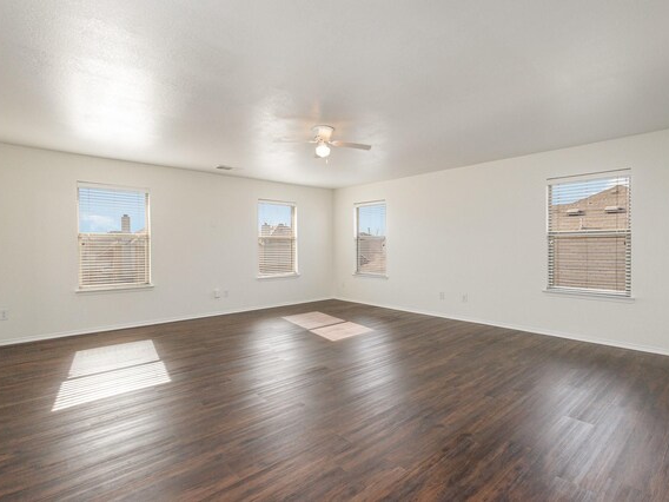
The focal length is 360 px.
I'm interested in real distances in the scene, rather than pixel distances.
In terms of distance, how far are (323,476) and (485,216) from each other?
15.2ft

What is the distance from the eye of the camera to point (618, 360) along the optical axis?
12.3 feet

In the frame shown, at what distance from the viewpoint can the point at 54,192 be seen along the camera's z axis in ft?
15.9

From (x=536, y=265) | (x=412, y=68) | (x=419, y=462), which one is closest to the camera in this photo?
(x=419, y=462)

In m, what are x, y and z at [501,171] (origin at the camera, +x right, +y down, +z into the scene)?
(2.49, -1.19, 5.27)

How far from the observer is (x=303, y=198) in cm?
757

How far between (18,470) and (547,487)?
287 centimetres

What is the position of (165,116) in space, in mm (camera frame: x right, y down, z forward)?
(-1621, -1297, 3468)

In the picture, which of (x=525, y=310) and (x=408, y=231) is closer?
(x=525, y=310)

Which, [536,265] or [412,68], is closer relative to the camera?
[412,68]

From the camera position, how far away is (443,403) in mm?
2791

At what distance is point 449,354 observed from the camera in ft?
13.2

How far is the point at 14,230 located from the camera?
460 centimetres

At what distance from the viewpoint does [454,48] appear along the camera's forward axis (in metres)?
2.25

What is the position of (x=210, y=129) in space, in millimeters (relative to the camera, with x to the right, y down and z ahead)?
(-1331, -1310, 3863)

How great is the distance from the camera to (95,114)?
3.44 meters

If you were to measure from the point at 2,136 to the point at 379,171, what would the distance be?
494cm

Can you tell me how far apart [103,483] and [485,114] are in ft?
13.1

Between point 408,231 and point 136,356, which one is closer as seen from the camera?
point 136,356

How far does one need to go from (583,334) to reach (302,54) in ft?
15.3

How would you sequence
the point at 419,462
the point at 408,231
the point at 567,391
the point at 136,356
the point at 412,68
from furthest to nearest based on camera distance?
the point at 408,231
the point at 136,356
the point at 567,391
the point at 412,68
the point at 419,462

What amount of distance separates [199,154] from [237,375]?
3.12 m

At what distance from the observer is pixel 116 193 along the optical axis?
5393 millimetres
